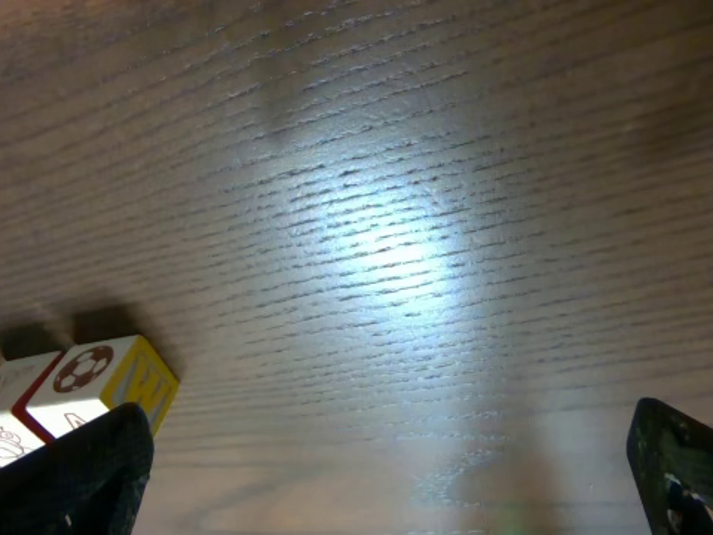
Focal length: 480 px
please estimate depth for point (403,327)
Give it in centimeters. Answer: 16.2 cm
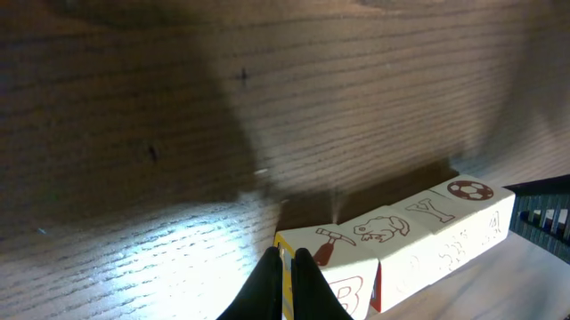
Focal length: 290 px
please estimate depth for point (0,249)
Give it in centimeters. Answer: 8.0 cm
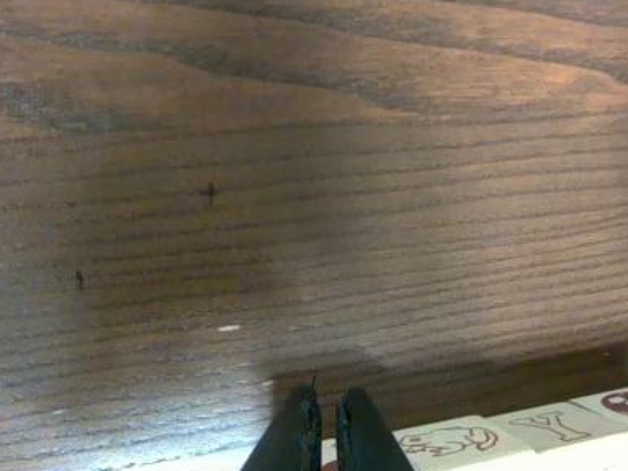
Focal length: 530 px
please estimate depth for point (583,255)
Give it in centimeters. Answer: 16.3 cm
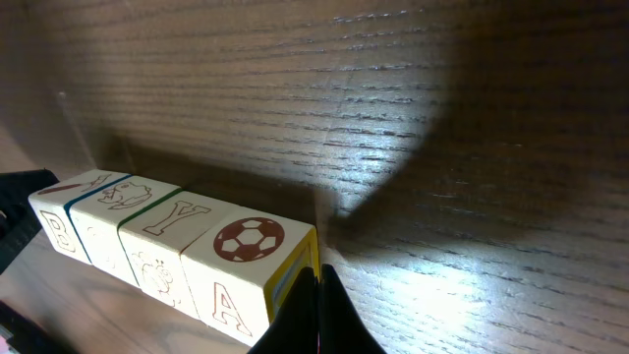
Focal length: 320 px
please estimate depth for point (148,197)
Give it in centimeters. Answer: 12.0 cm
